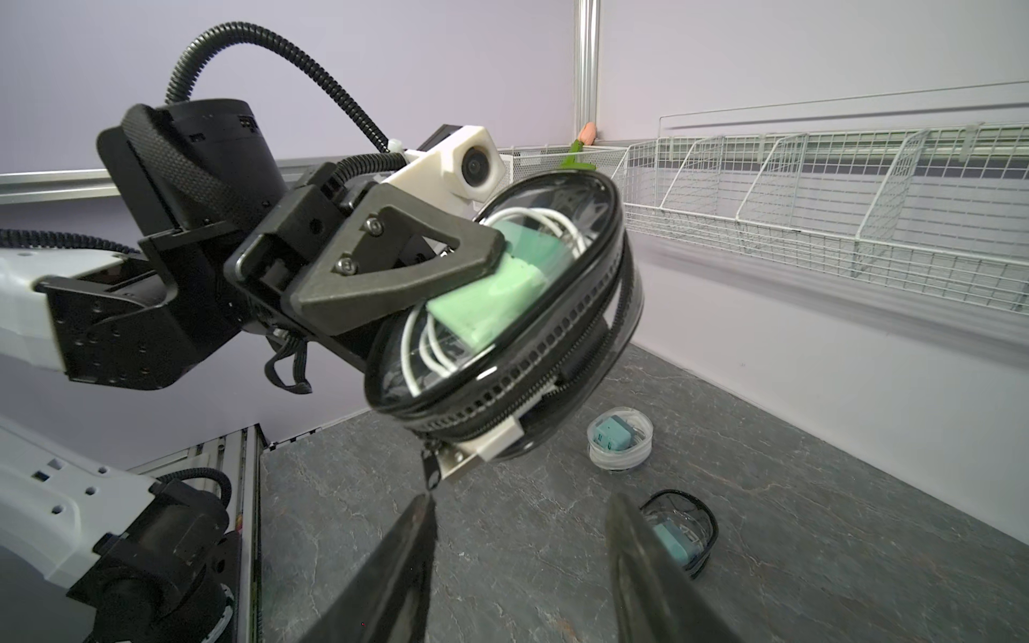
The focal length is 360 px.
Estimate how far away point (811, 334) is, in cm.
53.8
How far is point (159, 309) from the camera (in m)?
0.17
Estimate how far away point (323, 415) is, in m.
0.67
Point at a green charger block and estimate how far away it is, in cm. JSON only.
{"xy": [477, 311], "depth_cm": 11.3}
